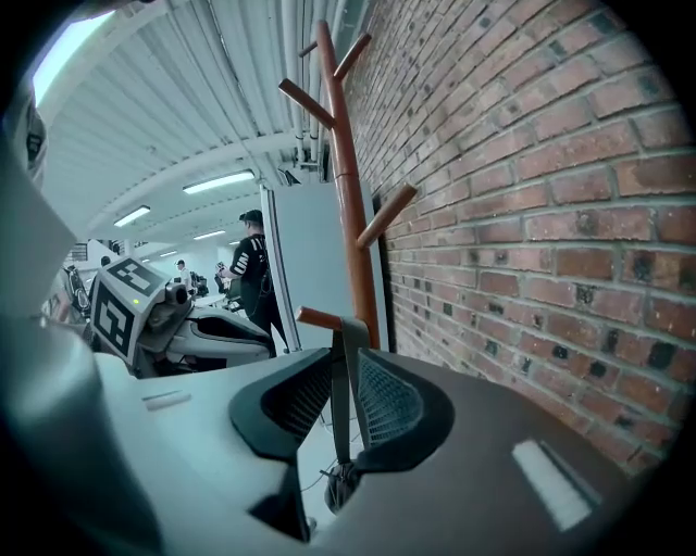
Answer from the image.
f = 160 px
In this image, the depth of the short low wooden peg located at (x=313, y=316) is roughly 161 millimetres.
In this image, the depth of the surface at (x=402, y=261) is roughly 743 millimetres.
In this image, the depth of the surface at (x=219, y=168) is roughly 2050 millimetres.
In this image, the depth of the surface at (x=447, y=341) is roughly 504 millimetres.
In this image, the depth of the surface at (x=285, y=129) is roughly 1710 millimetres.
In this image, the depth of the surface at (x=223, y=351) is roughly 125 millimetres.
